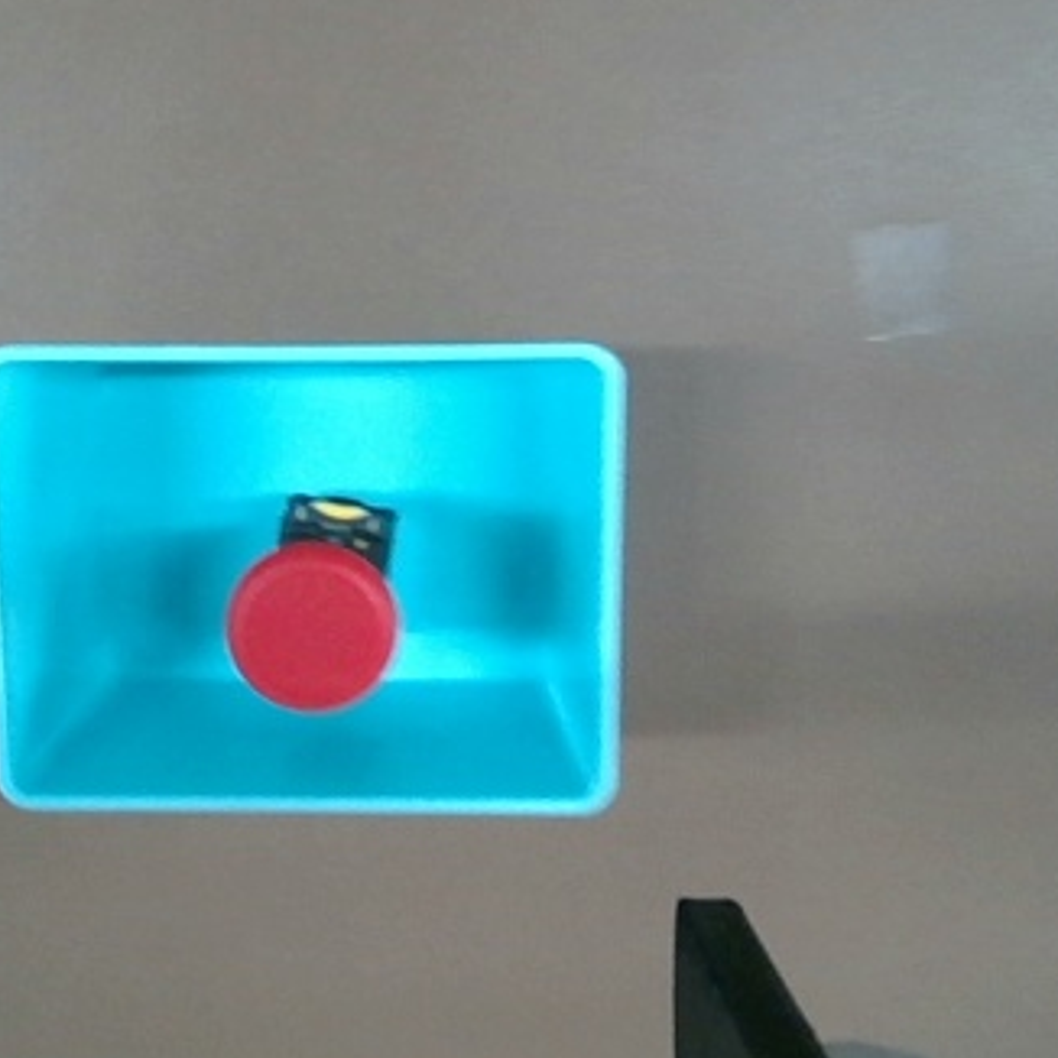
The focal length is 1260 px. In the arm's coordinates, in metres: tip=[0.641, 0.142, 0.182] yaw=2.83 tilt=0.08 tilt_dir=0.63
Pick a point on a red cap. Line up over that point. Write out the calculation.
Red cap: at (309, 615)
Spot straight below the gripper: (366, 665)
Error right in the image ≈ -0.012 m
Error up in the image ≈ 0.011 m
Image right, in the arm's axes = (cos(yaw), sin(yaw)) = (cos(2.83), sin(2.83)) = (-0.952, 0.307)
Image up, in the arm's axes = (-sin(yaw), cos(yaw)) = (-0.307, -0.952)
Move = error right × image right + error up × image up = -0.012 × (-0.952, 0.307) + 0.011 × (-0.307, -0.952) = (0.008, -0.014) m
Goal = tip + move = (0.641, 0.142) + (0.008, -0.014) = (0.649, 0.128) m
Length of the move = √(0.008² + (-0.014)²) = 0.016 m
Lined up before the move (within 0.02 m)? 0.016 < 0.02, so yes
